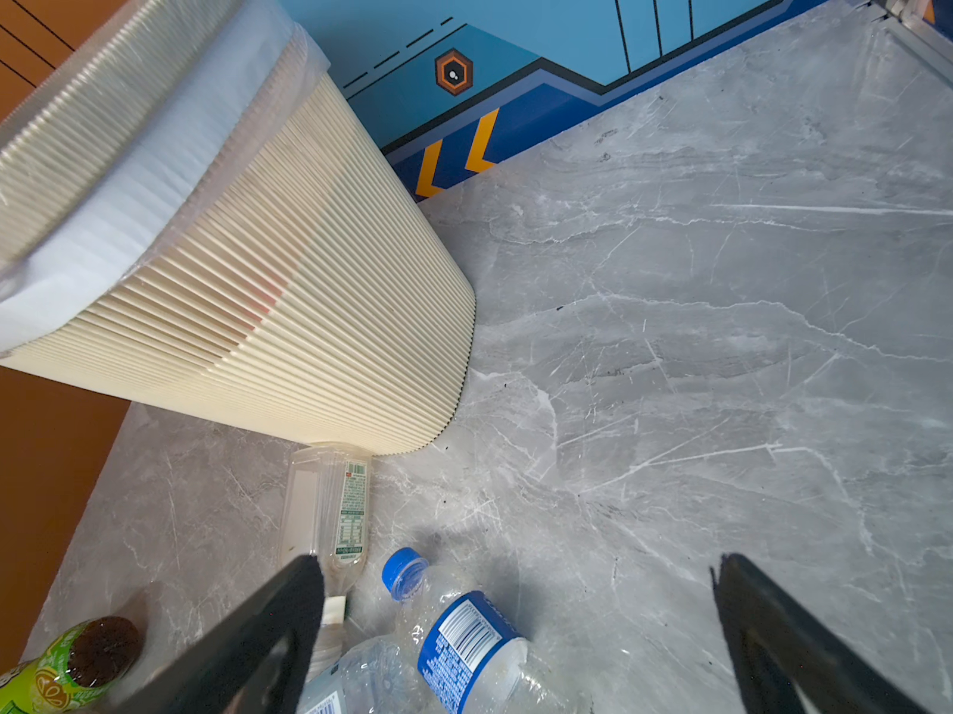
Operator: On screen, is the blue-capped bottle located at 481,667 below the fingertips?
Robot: Yes.
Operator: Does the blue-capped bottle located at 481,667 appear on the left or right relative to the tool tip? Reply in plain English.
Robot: The answer is left.
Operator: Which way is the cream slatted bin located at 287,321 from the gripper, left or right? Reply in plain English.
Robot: Left, judging by the image.
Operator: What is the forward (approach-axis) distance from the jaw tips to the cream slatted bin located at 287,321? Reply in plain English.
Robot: 15.0 cm.
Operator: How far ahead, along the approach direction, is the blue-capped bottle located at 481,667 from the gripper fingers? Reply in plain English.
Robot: 6.6 cm.
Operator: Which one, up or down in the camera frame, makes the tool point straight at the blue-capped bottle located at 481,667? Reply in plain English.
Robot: Go down to aim at the blue-capped bottle located at 481,667.
